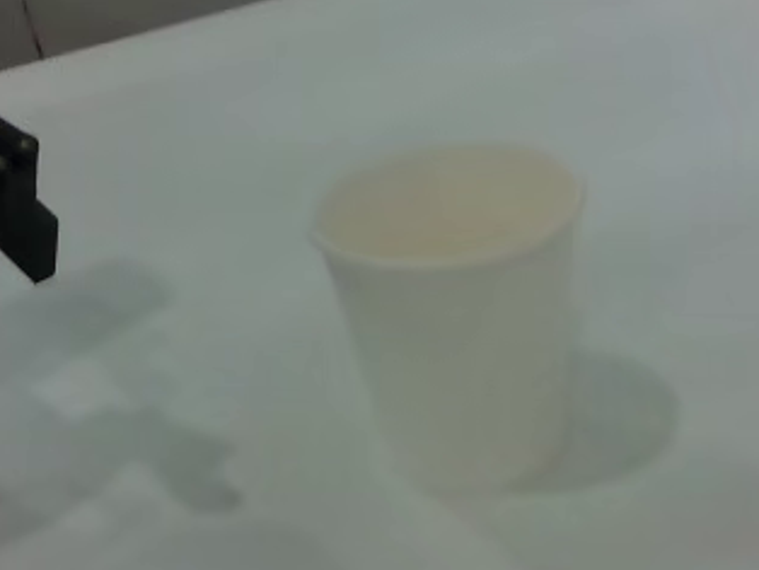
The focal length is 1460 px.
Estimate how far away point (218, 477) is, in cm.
44.7
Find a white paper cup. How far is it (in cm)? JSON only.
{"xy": [462, 339], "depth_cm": 38.5}
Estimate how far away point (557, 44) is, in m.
0.691
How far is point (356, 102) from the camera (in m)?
0.666
